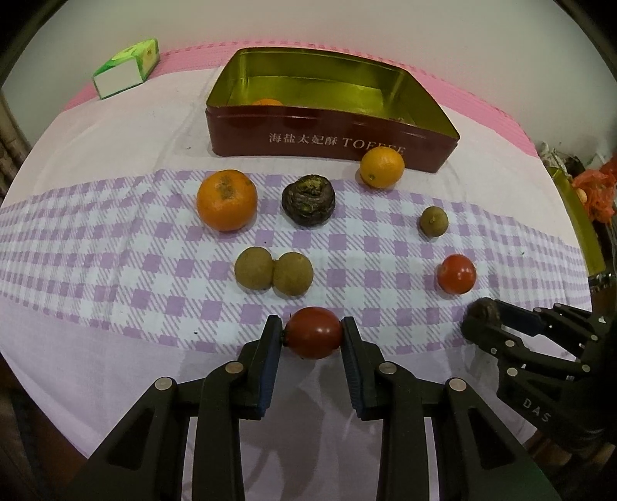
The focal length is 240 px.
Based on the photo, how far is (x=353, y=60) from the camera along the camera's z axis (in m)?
0.231

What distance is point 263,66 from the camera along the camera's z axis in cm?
23.4

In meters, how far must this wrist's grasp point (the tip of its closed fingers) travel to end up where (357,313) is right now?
0.036

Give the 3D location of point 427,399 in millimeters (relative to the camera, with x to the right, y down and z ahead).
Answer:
(38, 45, 62)

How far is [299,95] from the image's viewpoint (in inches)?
9.41

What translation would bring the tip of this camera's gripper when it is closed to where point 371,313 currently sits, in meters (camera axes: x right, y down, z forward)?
(0.040, -0.001, 0.020)

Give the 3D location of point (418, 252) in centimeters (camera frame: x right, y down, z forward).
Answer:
(8.5, -0.7, 17.5)

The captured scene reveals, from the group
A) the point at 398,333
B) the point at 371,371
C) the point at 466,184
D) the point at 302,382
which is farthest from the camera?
the point at 466,184

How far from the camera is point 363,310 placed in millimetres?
150

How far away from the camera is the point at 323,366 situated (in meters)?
0.133

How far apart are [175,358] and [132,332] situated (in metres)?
0.034

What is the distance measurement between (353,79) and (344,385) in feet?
1.190

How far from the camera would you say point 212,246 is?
0.151 m

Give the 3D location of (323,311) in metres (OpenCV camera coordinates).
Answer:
(0.006, 0.024, 0.112)

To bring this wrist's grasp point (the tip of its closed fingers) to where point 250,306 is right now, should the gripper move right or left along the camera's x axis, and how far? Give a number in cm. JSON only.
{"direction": "left", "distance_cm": 3.6}

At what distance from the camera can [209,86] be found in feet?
0.759

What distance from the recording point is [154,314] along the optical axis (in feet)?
0.409

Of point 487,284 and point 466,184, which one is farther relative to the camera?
point 466,184

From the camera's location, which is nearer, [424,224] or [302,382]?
[302,382]

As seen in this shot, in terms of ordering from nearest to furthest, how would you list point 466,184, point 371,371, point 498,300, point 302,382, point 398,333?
1. point 371,371
2. point 302,382
3. point 398,333
4. point 498,300
5. point 466,184

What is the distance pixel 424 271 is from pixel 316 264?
8.6cm

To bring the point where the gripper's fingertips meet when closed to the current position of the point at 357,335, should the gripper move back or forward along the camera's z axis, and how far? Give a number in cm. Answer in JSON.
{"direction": "back", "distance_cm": 3.4}

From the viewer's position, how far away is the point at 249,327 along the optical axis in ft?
0.441

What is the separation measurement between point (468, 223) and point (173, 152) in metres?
0.292

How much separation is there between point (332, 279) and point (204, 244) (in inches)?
3.56

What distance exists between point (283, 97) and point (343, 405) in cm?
30.7
